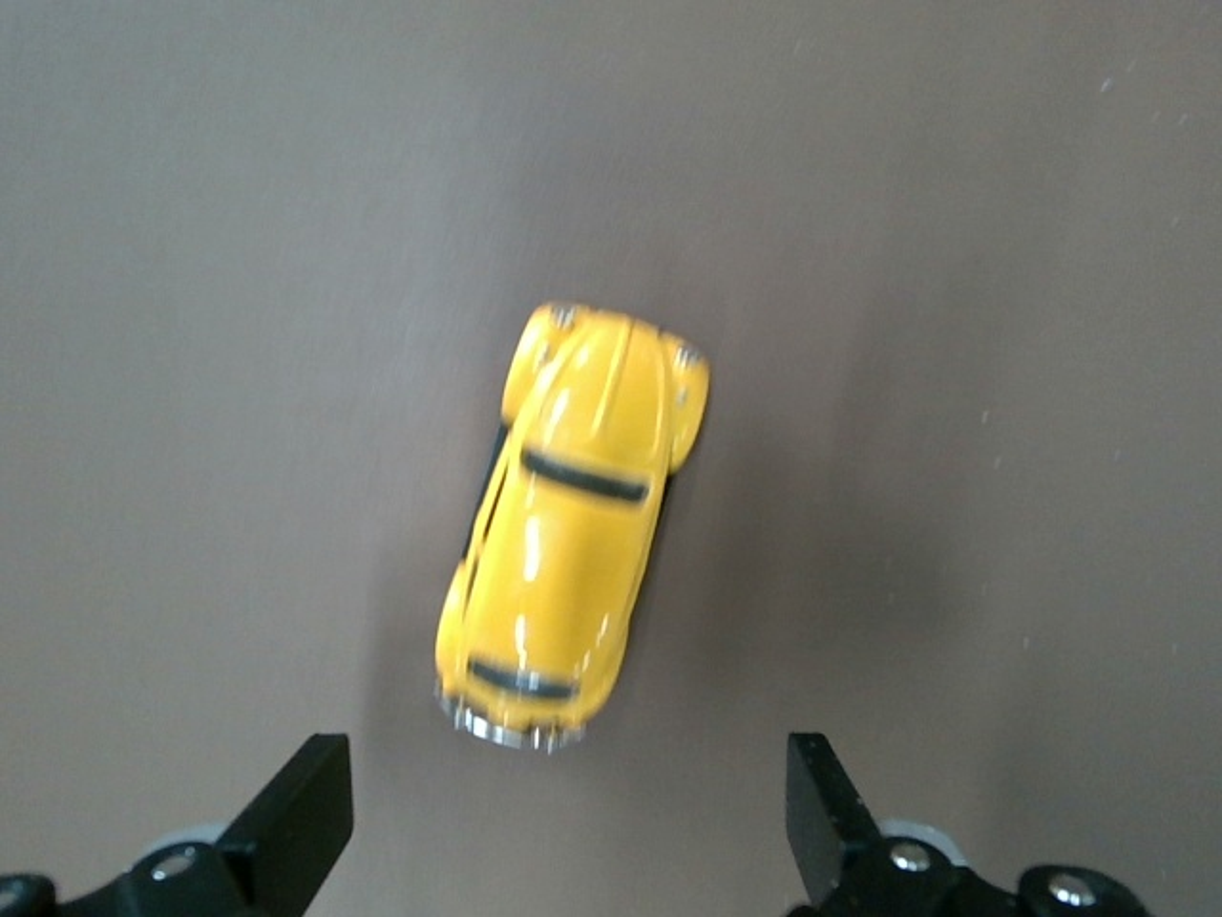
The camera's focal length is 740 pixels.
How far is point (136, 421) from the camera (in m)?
0.187
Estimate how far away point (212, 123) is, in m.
0.180
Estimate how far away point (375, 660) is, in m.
0.198
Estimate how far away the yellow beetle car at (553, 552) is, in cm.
18.4
